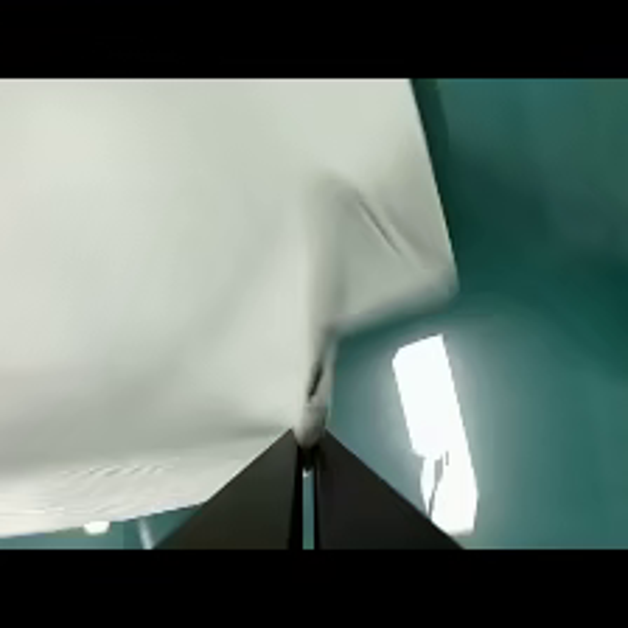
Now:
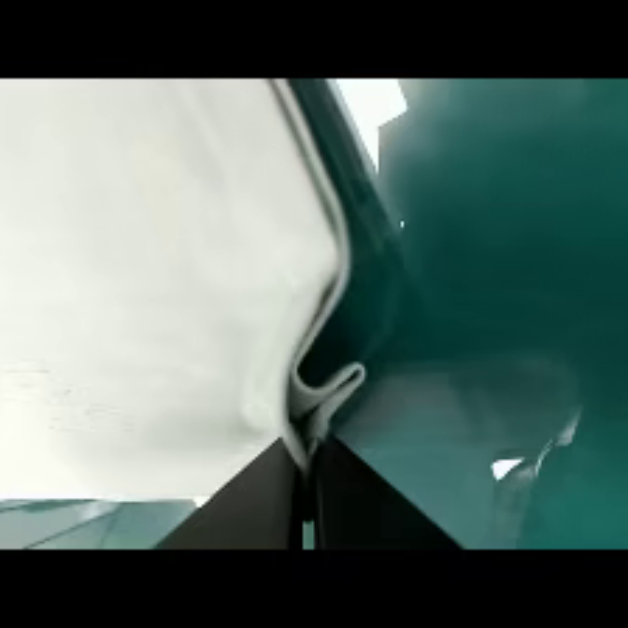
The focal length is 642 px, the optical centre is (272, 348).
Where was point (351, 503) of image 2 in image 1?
on the gripper
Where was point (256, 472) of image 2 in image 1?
on the gripper
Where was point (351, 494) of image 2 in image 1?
on the gripper
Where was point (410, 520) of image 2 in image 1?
on the gripper
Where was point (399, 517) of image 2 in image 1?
on the gripper
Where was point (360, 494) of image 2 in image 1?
on the gripper
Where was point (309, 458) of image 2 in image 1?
on the gripper
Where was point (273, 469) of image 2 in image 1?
on the gripper
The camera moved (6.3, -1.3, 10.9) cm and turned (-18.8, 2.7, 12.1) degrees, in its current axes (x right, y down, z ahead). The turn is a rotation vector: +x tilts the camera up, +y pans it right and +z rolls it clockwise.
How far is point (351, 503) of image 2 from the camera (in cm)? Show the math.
Match in image 1: it moves with the camera, so can't triangulate
Estimated depth: about 12.2 cm
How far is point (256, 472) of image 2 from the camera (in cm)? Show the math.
Match in image 1: it moves with the camera, so can't triangulate
Estimated depth: about 13.5 cm
